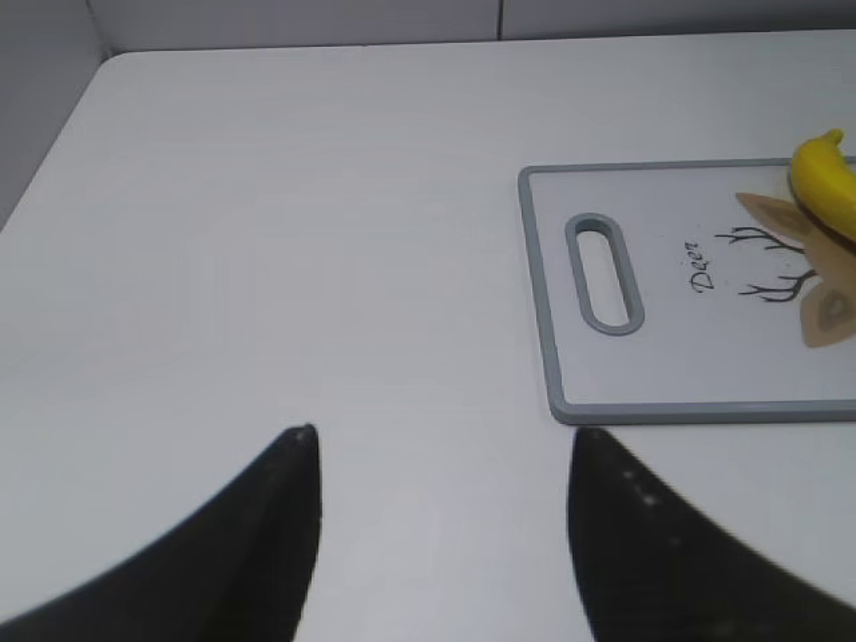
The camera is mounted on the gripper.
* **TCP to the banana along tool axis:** 36 centimetres.
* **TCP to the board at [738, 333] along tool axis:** 28 centimetres.
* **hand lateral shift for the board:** 19 centimetres right.
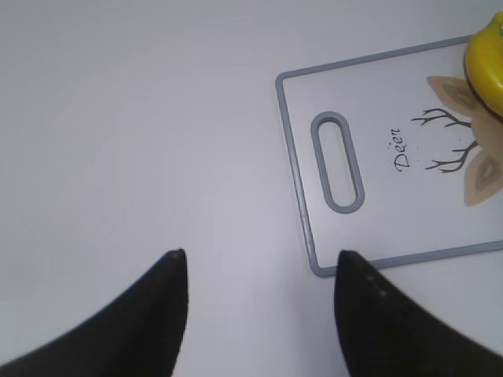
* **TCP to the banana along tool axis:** 30 centimetres.
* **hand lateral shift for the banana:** 22 centimetres right.
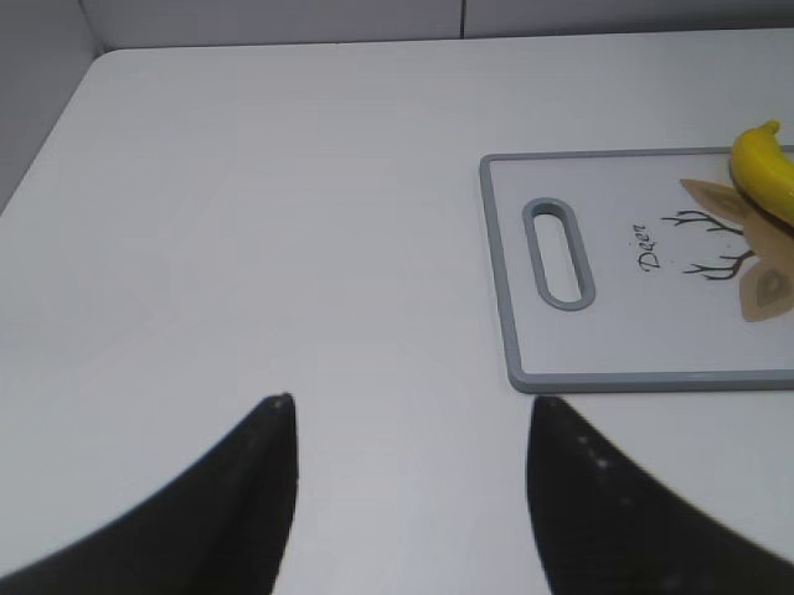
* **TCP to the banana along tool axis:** 36 centimetres.
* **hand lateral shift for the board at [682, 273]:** 19 centimetres right.
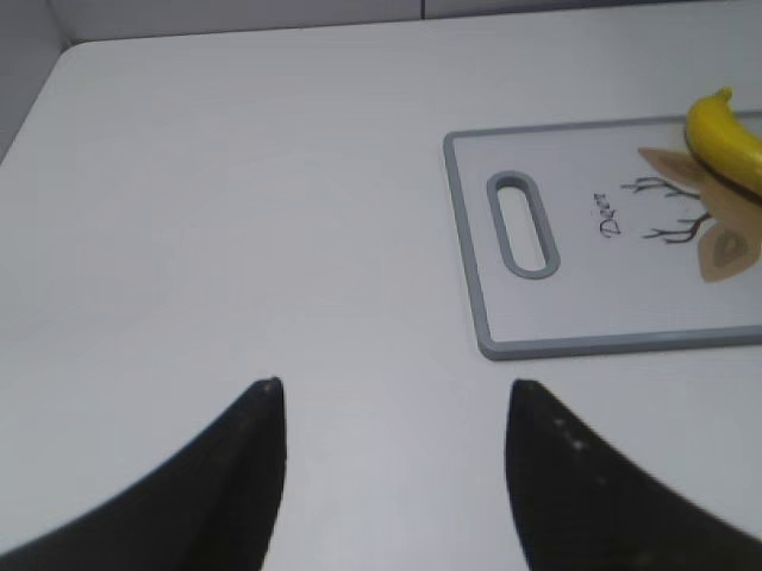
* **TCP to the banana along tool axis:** 35 centimetres.
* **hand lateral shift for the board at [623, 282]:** 16 centimetres right.
